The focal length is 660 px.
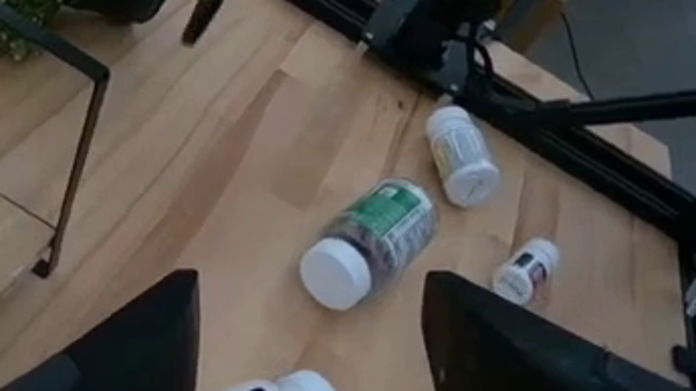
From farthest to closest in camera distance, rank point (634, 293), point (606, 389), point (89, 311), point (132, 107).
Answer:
point (634, 293) > point (132, 107) > point (89, 311) > point (606, 389)

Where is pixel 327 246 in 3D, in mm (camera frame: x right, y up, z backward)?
(-16, -36, -464)

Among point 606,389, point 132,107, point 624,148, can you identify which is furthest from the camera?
point 624,148

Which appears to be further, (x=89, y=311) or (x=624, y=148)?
(x=624, y=148)

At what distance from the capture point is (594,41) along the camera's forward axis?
10.962 ft

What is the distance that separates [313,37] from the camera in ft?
2.33

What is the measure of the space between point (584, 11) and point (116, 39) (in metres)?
3.35

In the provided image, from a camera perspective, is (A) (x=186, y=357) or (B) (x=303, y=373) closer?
(A) (x=186, y=357)

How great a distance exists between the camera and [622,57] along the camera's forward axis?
3.36m

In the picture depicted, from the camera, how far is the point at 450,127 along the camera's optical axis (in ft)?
2.13

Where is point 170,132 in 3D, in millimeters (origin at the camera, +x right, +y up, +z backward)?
(-148, 53, -528)

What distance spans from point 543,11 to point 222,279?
2.48 metres

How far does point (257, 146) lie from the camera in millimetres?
566

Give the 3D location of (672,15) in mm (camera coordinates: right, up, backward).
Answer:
(1852, 1043, -4025)

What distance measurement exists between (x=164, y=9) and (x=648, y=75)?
319.5 cm

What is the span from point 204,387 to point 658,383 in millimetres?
373

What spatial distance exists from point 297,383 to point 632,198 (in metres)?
0.54

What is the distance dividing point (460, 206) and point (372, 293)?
0.20m

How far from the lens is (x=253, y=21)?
678mm

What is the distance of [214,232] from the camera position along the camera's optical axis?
19.17 inches

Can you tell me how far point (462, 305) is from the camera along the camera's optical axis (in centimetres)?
9.4

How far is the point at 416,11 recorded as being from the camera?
0.72 metres

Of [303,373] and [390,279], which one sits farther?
[390,279]
